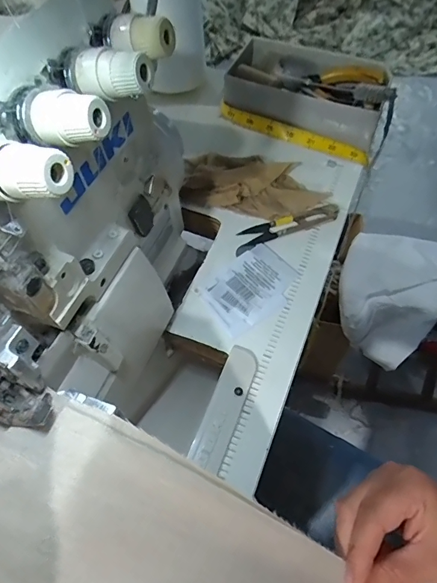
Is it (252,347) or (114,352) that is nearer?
(114,352)

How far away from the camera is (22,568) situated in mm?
177

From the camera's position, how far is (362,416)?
107.1 centimetres

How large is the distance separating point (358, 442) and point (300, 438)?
2.216 ft

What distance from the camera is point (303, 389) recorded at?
1106mm

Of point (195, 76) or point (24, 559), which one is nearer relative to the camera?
point (24, 559)

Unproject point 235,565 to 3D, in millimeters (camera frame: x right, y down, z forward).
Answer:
(9, 148, 222)

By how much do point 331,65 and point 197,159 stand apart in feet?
0.711

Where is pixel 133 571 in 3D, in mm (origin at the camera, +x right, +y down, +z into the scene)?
(-40, 133, 194)

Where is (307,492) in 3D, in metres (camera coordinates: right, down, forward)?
(0.097, 0.220, 0.449)

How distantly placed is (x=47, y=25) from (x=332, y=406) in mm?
1068

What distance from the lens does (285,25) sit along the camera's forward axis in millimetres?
1863

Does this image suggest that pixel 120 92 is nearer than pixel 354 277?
Yes

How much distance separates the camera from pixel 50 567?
18.0 cm

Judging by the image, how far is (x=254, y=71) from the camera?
476 mm

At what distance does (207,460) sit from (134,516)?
0.092 metres

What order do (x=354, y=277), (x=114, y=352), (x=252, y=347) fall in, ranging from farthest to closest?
(x=354, y=277) → (x=252, y=347) → (x=114, y=352)

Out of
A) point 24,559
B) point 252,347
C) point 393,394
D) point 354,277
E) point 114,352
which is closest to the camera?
point 24,559

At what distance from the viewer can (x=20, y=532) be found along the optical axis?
18.4 cm

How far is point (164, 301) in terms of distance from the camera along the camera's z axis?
1.075 ft

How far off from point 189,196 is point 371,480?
0.297 metres

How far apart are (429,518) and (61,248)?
11.38 inches

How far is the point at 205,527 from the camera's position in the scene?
0.221 m
